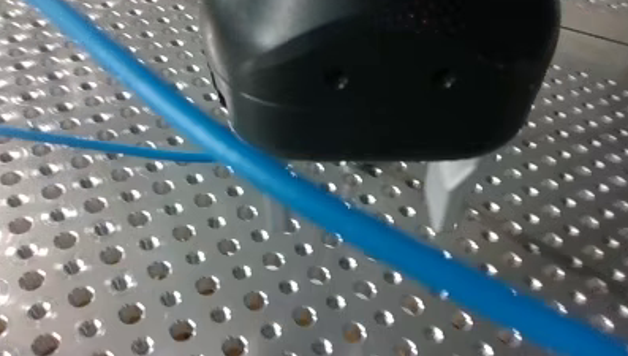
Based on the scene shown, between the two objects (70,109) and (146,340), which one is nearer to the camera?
(146,340)

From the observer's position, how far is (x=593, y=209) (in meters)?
0.245

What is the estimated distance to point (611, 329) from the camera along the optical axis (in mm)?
196

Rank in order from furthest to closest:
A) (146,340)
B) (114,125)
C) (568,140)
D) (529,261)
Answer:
(568,140), (114,125), (529,261), (146,340)

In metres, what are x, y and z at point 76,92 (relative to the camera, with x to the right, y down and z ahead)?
(-0.125, -0.045, 0.258)

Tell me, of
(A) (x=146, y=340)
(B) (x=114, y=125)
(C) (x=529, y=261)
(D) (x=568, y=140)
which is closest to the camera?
(A) (x=146, y=340)

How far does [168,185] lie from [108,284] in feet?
0.181

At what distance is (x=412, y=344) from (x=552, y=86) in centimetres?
22.9

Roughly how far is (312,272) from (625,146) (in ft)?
0.709

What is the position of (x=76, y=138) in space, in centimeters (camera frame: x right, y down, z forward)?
(-11.4, -1.9, 23.5)

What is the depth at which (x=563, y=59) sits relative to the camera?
13.99 inches

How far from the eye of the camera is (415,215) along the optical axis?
226mm

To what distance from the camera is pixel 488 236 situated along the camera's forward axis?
22.7cm

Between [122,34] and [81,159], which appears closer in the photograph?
[81,159]

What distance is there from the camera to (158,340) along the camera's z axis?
169 millimetres

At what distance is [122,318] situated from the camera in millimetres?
176

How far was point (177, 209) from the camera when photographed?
21.5 cm

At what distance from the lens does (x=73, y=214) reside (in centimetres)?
20.4

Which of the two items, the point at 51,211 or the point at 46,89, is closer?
the point at 51,211

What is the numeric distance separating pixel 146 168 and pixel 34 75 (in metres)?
0.095

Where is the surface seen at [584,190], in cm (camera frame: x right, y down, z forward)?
(14.5, 0.7, 25.5)

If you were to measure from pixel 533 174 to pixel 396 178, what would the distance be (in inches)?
3.10

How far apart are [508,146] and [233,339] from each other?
0.187m
